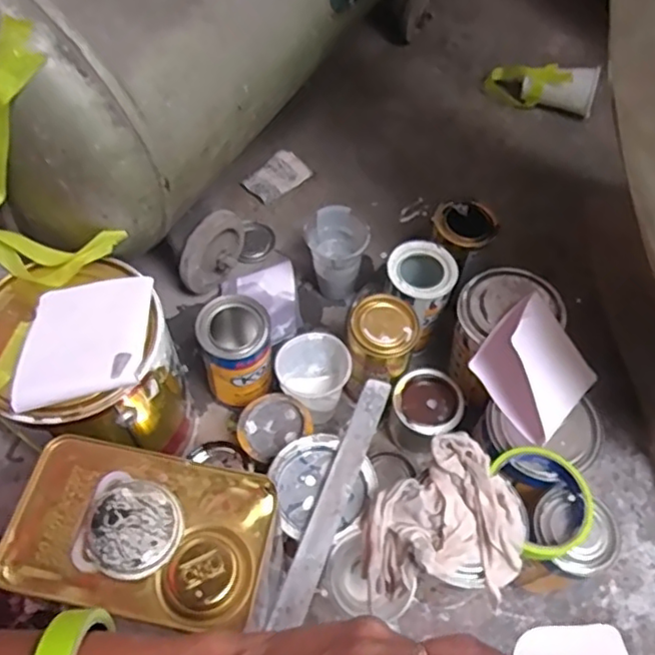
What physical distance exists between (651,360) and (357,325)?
15.99 inches

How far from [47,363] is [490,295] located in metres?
0.429

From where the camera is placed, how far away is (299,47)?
63.5cm

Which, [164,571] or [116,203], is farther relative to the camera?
[116,203]

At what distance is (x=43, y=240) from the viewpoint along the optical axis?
1.914 feet

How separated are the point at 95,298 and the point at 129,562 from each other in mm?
247

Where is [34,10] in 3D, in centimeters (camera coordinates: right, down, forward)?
(-19.8, -21.5, 42.8)

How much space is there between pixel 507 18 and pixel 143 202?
937 millimetres

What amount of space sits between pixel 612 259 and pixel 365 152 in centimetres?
38.8

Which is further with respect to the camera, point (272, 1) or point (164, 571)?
point (272, 1)

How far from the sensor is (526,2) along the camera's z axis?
1.207 metres

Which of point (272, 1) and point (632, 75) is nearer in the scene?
point (632, 75)

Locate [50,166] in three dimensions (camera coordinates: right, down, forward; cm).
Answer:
(-21.3, -12.4, 48.6)

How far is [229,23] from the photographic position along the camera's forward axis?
0.533 metres

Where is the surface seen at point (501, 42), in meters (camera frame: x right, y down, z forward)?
(0.314, -0.516, 1.141)

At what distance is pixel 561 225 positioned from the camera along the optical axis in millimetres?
898

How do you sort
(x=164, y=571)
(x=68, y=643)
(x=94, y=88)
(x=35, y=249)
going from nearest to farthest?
1. (x=68, y=643)
2. (x=164, y=571)
3. (x=94, y=88)
4. (x=35, y=249)

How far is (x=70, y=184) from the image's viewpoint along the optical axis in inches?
19.79

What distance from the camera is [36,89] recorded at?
17.06 inches

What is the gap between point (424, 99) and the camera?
1.016 metres

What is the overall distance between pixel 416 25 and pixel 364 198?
0.384m

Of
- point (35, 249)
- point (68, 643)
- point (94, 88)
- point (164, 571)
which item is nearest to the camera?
point (68, 643)

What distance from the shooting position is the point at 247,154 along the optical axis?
95.0 centimetres
